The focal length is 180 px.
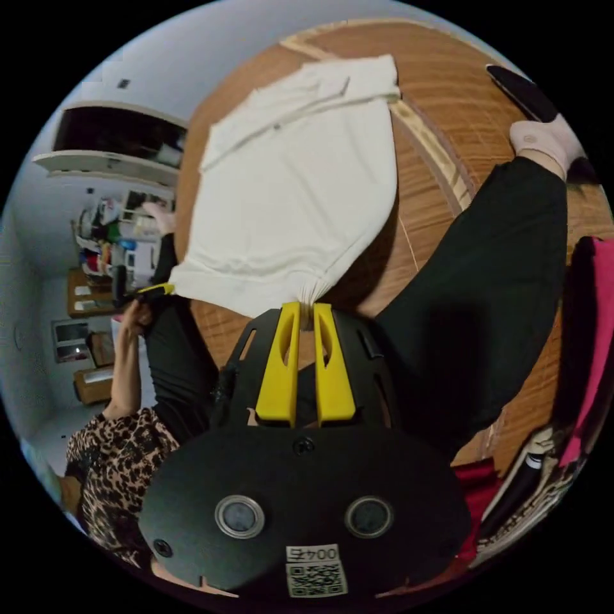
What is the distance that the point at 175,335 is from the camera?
0.489 metres

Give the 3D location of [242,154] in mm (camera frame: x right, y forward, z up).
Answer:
(-198, 390, 464)

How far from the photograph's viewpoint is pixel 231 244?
0.404m

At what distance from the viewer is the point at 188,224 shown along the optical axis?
558mm

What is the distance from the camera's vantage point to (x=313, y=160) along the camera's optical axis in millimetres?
285

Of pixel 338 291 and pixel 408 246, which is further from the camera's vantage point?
pixel 338 291

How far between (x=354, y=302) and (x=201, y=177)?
0.740 meters

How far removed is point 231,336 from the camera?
1.499ft

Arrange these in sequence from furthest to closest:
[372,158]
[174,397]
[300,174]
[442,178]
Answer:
[174,397] > [300,174] > [372,158] > [442,178]

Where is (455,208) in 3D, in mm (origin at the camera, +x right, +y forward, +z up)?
(222, 187, 153)

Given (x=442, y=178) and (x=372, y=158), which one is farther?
(x=372, y=158)

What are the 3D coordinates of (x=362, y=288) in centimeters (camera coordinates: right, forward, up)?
(8.7, 27.7, 3.6)

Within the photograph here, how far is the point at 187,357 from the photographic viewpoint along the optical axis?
0.479 meters

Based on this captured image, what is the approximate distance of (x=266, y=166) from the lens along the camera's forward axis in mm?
346

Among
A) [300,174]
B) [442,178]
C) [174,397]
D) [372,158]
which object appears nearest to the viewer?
[442,178]

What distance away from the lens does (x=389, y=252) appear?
0.250 m

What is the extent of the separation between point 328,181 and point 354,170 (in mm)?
52

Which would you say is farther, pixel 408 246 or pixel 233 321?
pixel 233 321

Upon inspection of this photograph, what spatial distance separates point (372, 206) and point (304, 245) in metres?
0.133

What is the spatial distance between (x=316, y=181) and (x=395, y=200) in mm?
151

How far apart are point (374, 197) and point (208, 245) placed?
0.450 metres

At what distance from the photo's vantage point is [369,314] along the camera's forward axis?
276mm

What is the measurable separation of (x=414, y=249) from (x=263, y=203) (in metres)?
0.325
